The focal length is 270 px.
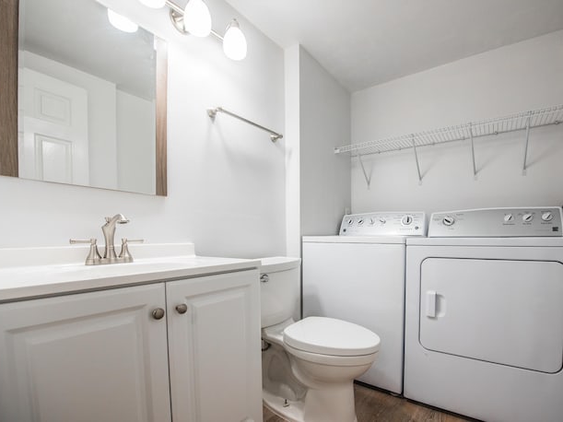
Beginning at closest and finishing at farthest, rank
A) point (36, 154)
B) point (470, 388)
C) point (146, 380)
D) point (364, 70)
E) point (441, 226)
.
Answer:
point (146, 380), point (36, 154), point (470, 388), point (441, 226), point (364, 70)

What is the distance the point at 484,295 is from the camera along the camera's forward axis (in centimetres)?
141

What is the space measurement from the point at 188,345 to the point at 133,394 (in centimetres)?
18

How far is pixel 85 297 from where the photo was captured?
658mm

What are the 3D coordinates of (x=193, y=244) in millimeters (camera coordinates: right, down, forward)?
(-454, 173, 1394)

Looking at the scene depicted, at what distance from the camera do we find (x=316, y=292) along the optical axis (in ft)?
6.37

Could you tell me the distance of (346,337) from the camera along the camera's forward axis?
1289 millimetres

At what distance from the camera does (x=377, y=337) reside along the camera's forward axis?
1295mm

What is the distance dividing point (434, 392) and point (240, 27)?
97.9 inches

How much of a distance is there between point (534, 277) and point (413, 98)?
1.70 m

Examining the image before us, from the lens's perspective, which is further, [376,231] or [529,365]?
[376,231]

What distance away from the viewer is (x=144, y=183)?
4.09 ft

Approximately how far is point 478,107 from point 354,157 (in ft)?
3.36

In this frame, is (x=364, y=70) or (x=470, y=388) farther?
(x=364, y=70)

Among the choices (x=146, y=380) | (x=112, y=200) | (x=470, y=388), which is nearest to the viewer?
(x=146, y=380)

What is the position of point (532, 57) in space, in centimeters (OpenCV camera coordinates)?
(179, -109, 192)

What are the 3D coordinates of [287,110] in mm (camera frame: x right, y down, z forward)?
(50, -771, 2070)

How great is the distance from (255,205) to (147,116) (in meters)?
0.81

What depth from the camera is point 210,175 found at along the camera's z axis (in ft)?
5.03

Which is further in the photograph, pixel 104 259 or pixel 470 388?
pixel 470 388

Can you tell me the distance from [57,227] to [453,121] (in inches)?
104

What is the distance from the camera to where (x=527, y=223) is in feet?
5.21

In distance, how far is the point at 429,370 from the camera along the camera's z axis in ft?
5.02
